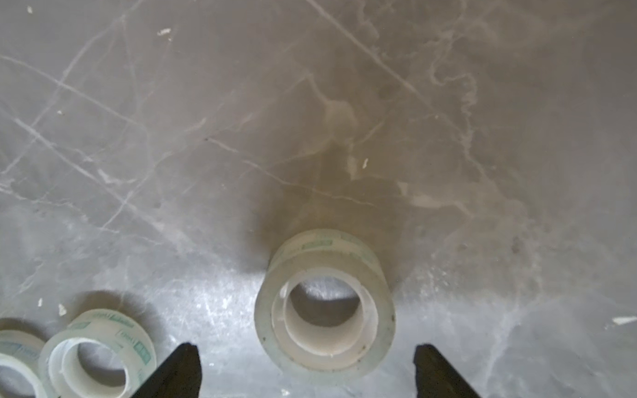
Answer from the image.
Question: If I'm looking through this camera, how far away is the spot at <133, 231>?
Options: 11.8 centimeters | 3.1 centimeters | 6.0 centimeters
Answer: 11.8 centimeters

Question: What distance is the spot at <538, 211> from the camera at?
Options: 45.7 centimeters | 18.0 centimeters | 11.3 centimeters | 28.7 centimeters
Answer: 11.3 centimeters

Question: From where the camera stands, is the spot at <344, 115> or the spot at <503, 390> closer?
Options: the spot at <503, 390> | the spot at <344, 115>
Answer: the spot at <344, 115>

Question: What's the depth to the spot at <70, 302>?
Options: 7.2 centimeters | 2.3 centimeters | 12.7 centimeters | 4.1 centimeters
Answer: 12.7 centimeters

